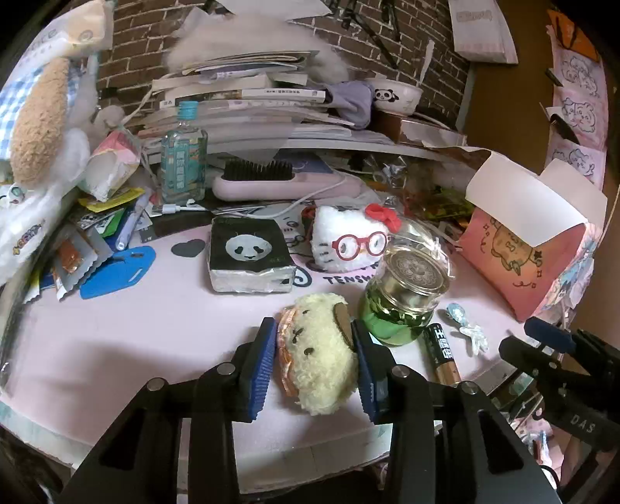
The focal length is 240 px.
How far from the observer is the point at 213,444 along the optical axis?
0.045 m

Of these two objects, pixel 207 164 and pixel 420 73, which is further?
pixel 420 73

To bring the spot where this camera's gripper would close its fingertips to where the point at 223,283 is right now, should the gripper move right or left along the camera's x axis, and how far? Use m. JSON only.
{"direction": "left", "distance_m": 0.053}

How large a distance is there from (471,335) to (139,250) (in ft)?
0.888

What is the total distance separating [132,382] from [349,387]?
4.22 inches

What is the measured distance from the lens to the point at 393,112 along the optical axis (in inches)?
13.39

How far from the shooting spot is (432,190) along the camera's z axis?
1.357ft

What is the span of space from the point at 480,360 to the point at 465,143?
41.1cm

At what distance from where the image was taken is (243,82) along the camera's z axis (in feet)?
0.854

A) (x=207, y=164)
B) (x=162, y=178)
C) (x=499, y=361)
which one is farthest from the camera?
(x=207, y=164)

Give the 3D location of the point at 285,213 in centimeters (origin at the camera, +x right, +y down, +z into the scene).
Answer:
(-2.6, -5.5, 25.3)

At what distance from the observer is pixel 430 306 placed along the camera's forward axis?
119 mm

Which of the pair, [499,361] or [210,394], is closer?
[210,394]

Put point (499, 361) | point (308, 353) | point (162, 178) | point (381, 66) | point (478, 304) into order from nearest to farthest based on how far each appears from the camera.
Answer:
1. point (308, 353)
2. point (499, 361)
3. point (478, 304)
4. point (162, 178)
5. point (381, 66)

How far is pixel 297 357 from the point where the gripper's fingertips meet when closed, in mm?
30

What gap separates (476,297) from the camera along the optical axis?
19.7cm

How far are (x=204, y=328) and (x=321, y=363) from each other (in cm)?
7.1

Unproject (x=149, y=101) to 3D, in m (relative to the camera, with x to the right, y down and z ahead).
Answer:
(-0.270, -0.274, 0.262)

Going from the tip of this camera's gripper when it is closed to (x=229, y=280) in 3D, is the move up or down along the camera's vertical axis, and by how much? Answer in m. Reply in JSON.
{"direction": "up", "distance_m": 0.025}

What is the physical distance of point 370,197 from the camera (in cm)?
31.6

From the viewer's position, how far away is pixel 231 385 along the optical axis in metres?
0.072

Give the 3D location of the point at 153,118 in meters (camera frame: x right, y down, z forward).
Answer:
(-0.226, -0.211, 0.239)

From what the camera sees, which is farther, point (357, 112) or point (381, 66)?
point (381, 66)

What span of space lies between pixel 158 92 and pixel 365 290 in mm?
409

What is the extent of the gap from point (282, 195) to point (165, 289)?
0.171 meters

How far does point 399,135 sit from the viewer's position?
32.4 cm

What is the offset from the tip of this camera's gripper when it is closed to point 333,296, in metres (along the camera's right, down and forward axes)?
(0.013, -0.017, 0.001)
